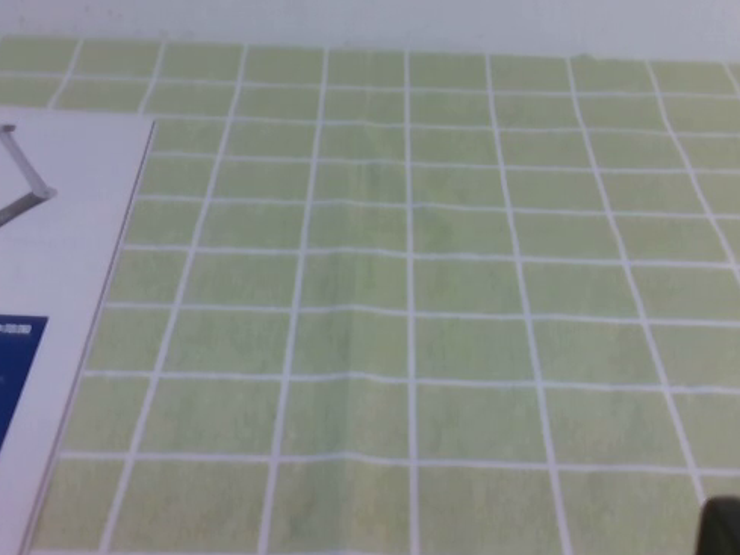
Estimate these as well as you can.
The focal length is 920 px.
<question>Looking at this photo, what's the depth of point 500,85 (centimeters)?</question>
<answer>It's 53.4cm away.</answer>
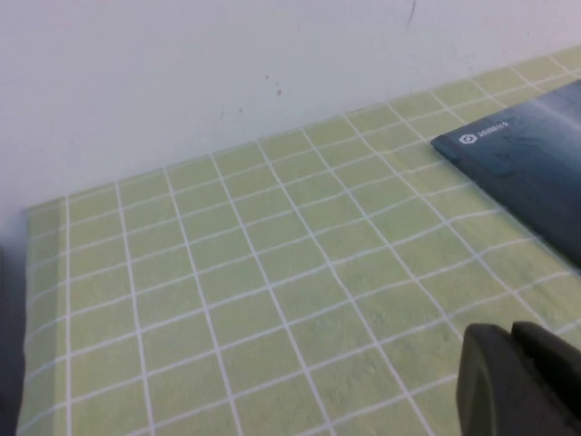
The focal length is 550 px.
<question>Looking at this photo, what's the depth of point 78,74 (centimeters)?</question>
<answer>It's 47.8cm away.</answer>
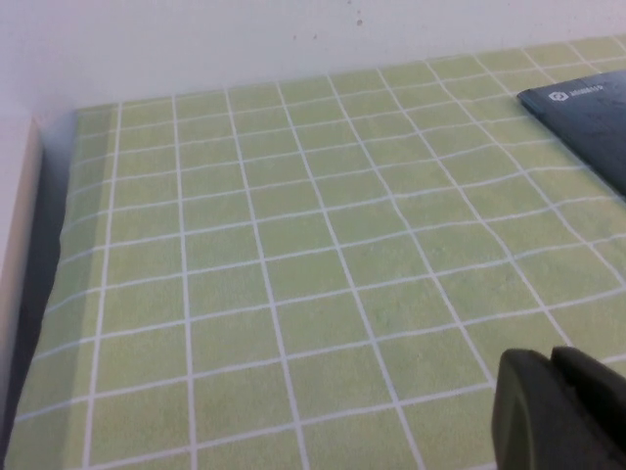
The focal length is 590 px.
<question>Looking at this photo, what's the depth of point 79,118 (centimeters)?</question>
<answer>It's 53.9cm away.</answer>
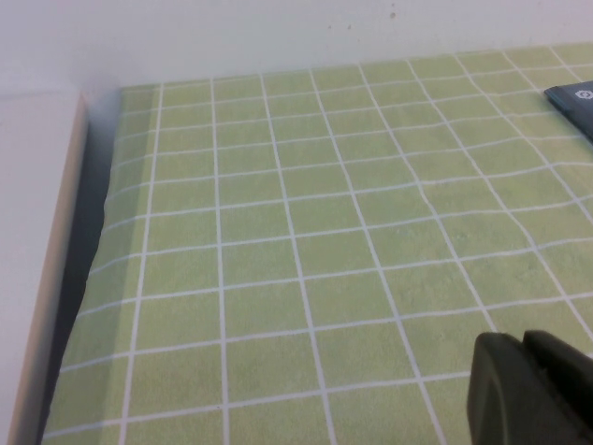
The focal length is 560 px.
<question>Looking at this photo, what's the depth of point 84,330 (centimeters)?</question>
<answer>It's 32.1cm away.</answer>
